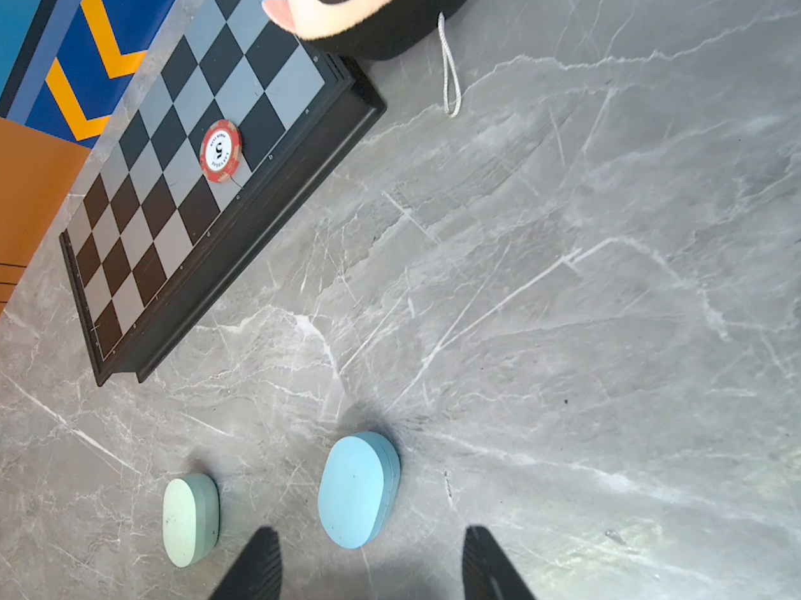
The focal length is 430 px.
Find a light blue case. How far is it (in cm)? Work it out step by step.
Pixel: (361, 476)
Endpoints: (343, 546), (374, 433)
Apparent span = √((374 − 343)² + (546 − 433)²) = 117 px
Actual span ≈ 6.2 cm
Distance from the camera = focal length × actual span / apparent span = 430 × 6.2 / 117 = 22.8 cm
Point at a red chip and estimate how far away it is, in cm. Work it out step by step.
Pixel: (221, 144)
Endpoints: (220, 120), (220, 181)
Apparent span = 181 − 120 = 61 px
Actual span ≈ 4.0 cm
Distance from the camera = focal length × actual span / apparent span = 430 × 4.0 / 61 = 28.2 cm
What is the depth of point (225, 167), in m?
0.290
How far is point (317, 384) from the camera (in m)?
0.289
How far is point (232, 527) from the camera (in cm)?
32.4
